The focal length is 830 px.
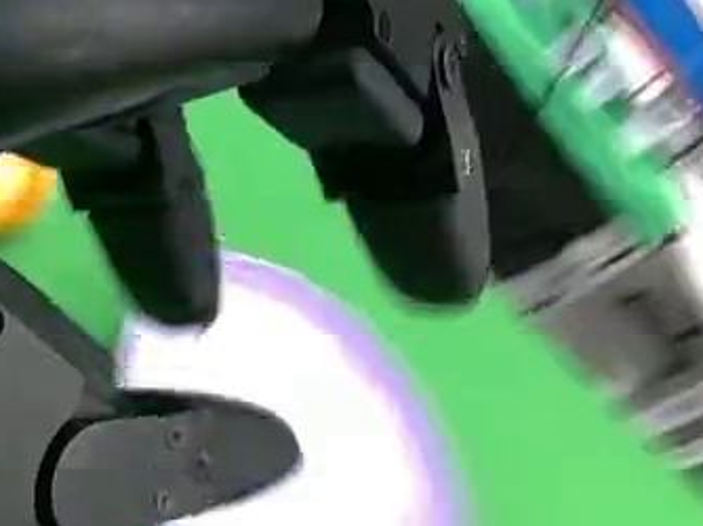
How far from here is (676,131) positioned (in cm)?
113.1

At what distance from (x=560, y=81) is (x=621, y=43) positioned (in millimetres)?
93

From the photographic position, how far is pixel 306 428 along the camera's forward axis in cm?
39.2

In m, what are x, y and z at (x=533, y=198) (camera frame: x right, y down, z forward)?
(0.244, -0.086, 1.120)

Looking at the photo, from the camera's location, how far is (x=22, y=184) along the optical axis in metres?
0.309

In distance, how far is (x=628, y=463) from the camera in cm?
68.5

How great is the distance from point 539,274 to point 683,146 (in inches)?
11.27

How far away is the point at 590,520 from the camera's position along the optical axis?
0.572 m

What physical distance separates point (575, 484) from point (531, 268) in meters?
0.621

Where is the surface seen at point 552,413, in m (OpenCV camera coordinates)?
(0.151, 0.114, 0.628)

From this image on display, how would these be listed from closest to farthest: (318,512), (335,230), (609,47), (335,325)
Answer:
(318,512), (335,325), (335,230), (609,47)

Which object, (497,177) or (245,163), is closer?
(245,163)

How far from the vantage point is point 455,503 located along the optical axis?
414 millimetres

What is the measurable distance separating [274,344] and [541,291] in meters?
0.849

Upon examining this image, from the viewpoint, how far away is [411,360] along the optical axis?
516 millimetres

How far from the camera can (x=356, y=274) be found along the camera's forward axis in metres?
0.528

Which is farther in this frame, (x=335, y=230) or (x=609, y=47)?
(x=609, y=47)

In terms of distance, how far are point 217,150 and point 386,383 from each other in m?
0.169

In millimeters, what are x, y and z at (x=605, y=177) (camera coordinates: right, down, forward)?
(329, -111, 1086)

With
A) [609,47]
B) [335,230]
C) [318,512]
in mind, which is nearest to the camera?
[318,512]

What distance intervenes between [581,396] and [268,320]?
0.371 meters

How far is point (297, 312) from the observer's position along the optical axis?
43.5cm
